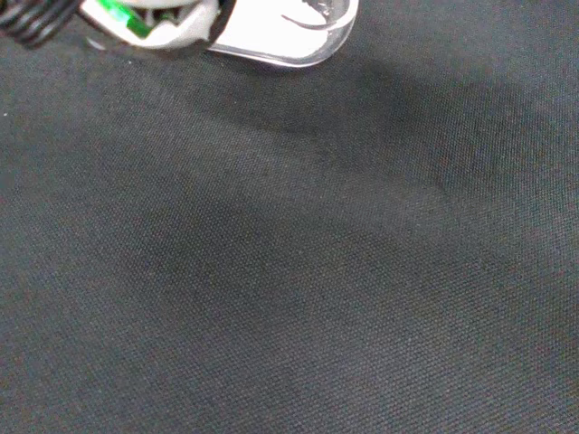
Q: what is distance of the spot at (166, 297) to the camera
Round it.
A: 12 centimeters
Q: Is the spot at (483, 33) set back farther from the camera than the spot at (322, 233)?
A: yes
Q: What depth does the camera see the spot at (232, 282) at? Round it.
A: 13 centimeters
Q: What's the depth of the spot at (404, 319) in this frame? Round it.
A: 13 centimeters
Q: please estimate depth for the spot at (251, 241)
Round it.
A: 13 centimeters
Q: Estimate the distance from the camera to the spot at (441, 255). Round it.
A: 13 centimeters
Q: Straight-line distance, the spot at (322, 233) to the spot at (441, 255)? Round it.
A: 3 centimeters
